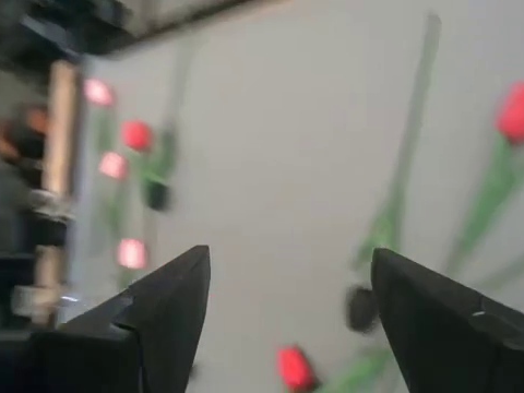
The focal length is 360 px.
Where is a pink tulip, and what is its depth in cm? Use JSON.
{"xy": [131, 249], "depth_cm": 59.4}
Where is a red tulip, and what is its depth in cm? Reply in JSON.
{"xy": [519, 123], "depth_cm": 30.0}
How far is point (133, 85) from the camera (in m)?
0.643
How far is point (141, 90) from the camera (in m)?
0.629
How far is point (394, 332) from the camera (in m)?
0.091
